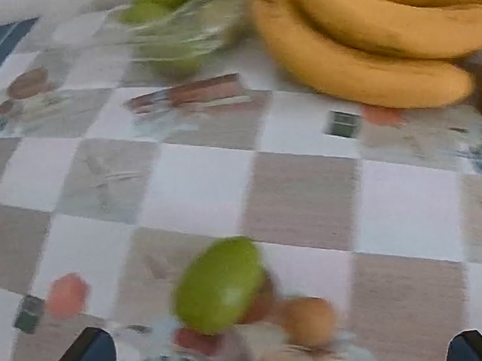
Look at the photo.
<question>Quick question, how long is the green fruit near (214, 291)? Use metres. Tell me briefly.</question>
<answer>The true length of the green fruit near (214, 291), not its pixel size, is 0.053 m.</answer>
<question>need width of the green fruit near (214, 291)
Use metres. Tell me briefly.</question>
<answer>The green fruit near (214, 291) is roughly 0.035 m across.</answer>
